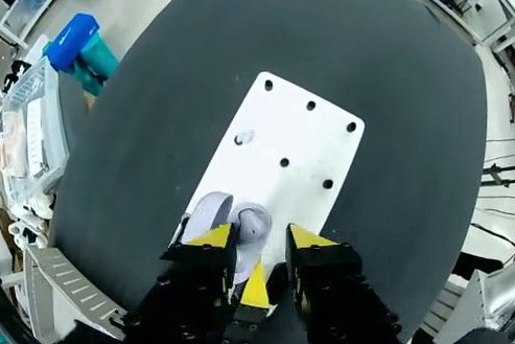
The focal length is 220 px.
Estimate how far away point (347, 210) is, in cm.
26.4
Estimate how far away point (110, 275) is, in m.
0.239
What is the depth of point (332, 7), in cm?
32.3
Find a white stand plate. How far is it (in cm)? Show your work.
Pixel: (288, 167)
Endpoints: (219, 147), (332, 206)
Apparent size = sqrt((332 - 219)**2 + (206 - 147)**2) = 127 px
Physical size ~ 15.9 cm
Depth = focal length * physical size / apparent size = 220 * 15.9 / 127 = 27.5 cm
